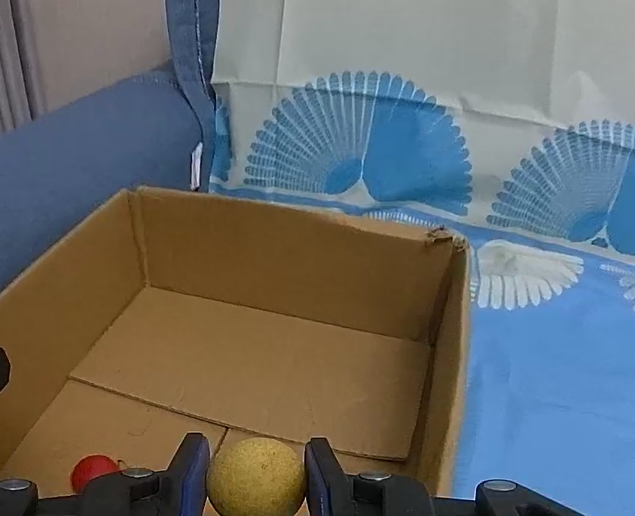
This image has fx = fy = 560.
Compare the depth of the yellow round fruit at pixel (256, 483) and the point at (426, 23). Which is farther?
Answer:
The point at (426, 23).
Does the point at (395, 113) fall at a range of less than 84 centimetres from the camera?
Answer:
Yes.
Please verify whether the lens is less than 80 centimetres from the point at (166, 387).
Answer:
Yes.
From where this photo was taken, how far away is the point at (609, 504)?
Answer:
34.5 centimetres.
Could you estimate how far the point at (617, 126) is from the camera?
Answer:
55.9 centimetres.
